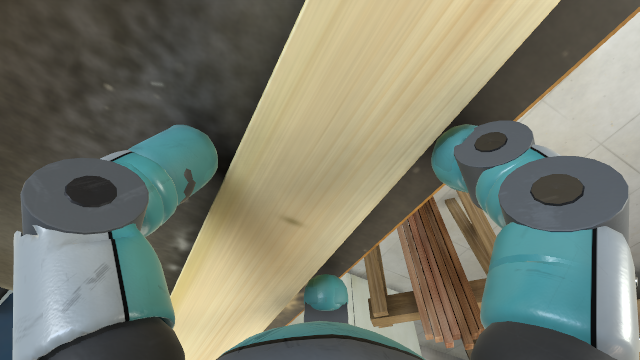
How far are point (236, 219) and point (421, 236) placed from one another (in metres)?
0.96

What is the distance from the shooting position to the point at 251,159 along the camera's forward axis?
0.10 m

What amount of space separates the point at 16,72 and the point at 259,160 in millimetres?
90

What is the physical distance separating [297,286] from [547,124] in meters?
1.35

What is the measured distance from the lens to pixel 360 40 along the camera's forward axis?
8.0 cm

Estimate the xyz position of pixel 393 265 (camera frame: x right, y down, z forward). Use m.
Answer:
(0.406, 0.472, 1.657)

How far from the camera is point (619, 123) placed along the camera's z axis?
1.14m

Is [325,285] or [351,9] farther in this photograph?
[325,285]

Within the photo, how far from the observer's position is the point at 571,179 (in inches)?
2.61

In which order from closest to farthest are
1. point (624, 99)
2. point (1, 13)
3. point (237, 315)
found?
1. point (1, 13)
2. point (237, 315)
3. point (624, 99)

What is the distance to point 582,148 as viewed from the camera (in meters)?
1.20

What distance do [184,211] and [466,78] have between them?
12.8cm

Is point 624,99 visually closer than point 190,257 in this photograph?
No

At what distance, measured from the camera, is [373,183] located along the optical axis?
0.11m

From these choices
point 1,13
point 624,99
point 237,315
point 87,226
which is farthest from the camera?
point 624,99

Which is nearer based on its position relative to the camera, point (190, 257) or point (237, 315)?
point (190, 257)

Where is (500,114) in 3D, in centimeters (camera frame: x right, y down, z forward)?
(6.7, -2.4, 11.2)

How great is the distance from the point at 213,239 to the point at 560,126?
1.42 metres

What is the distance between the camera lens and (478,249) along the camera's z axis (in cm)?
105.8

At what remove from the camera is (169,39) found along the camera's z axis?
3.84 inches

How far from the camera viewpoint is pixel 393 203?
5.44 inches

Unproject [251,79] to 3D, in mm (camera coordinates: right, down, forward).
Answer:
(-24, -35, 105)

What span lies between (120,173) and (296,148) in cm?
5.0
